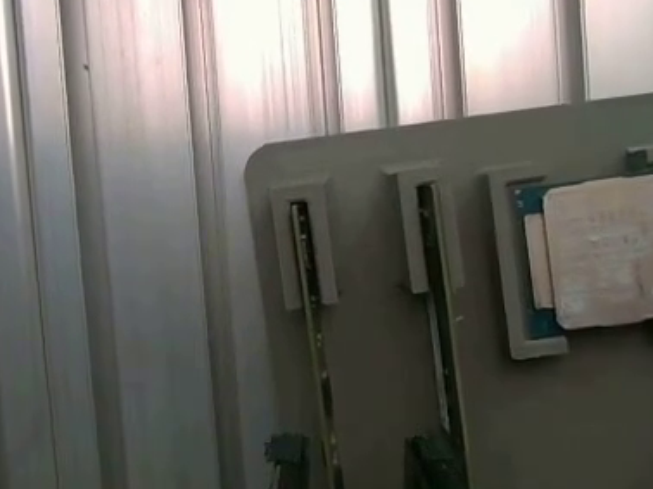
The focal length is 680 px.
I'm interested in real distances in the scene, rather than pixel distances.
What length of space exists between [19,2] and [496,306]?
182 millimetres

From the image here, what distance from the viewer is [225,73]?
219 millimetres

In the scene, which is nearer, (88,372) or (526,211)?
(526,211)

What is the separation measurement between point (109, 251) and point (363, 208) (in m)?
0.08

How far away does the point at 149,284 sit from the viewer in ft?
0.73

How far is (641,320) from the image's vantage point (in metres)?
0.21

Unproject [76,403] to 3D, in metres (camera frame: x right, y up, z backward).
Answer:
(-0.083, -0.053, -0.224)

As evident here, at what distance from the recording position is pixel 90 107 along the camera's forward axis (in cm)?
22.1

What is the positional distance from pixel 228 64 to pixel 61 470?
0.14m

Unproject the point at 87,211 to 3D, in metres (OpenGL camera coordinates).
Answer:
(-0.079, 0.011, -0.222)

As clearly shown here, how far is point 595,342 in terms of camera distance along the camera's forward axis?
215 millimetres

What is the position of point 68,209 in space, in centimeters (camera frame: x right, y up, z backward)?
(-8.5, 1.1, -22.1)

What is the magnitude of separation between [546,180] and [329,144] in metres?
0.07

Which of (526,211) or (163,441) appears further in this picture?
(163,441)

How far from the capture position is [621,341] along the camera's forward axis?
215mm

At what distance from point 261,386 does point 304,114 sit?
0.09m

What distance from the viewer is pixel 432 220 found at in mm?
190

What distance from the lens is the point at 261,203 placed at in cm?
21.5

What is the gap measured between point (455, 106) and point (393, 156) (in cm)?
2.7

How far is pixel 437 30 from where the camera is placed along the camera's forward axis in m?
0.22
